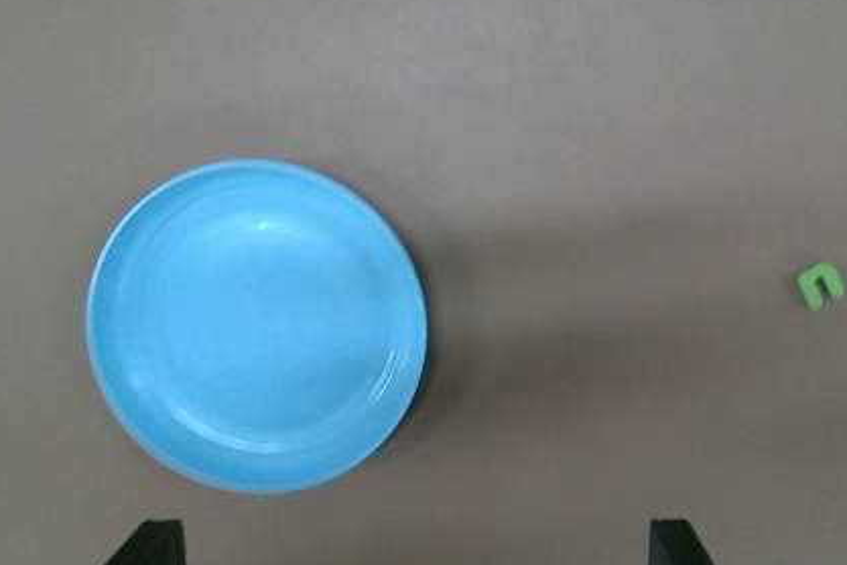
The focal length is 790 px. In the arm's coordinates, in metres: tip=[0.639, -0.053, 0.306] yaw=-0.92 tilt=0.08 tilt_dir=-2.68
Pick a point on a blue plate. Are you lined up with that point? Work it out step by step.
Blue plate: at (256, 309)
Where the gripper would land: (460, 255)
Gap right in the picture: about -0.122 m
Gap up in the picture: about -0.030 m
Picture right, in the arm's axes = (cos(yaw), sin(yaw)) = (cos(-0.92), sin(-0.92)) = (0.606, -0.796)
Picture up, in the arm's axes = (-sin(yaw), cos(yaw)) = (0.796, 0.606)
Move = gap right * picture right + gap up * picture up = -0.122 * (0.606, -0.796) + (-0.030) * (0.796, 0.606) = (-0.098, 0.079) m
Goal = tip + move = (0.639, -0.053) + (-0.098, 0.079) = (0.541, 0.026) m
Length of the move = sqrt((-0.098)^2 + 0.079^2) = 0.126 m
Lined up (within 0.02 m)? 0.126 >= 0.02, so no
